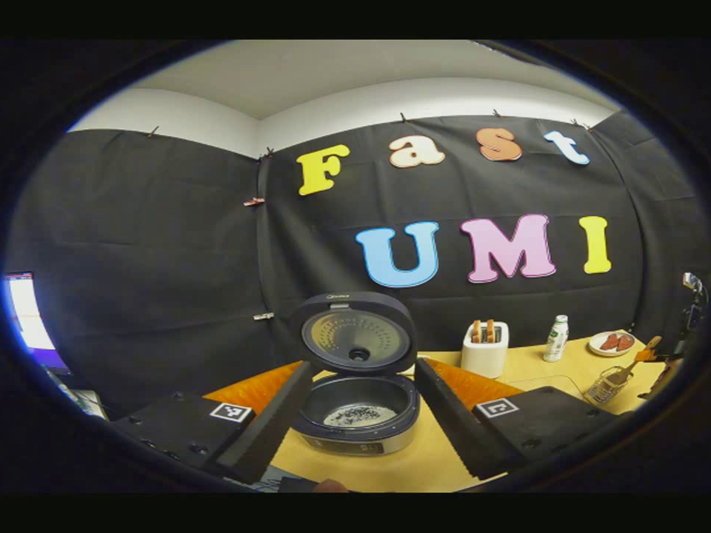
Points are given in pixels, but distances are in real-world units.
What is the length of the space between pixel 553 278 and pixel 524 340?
0.959ft

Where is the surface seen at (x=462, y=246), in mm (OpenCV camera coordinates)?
(415, -87, 850)

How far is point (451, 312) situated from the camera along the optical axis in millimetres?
870

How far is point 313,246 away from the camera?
3.581ft

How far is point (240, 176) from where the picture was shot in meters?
1.109

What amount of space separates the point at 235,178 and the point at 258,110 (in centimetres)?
84.3

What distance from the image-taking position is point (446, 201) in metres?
0.871

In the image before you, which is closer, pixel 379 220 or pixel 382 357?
pixel 382 357

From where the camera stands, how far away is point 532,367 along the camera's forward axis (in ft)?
1.847

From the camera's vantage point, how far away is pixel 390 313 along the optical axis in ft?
1.236

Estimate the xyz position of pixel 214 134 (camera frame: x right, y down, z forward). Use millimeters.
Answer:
(-928, -986, 1116)

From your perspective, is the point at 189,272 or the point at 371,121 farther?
the point at 371,121

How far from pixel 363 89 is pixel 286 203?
3.223ft

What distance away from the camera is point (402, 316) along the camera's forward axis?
374 mm

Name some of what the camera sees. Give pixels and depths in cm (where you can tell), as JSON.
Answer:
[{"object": "rice cooker", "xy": [356, 422], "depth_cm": 39.6}, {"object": "chopstick holder", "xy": [607, 384]}]

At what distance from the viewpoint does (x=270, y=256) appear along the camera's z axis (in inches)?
46.70

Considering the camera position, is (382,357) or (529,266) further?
(529,266)

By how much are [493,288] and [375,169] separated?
76.4cm
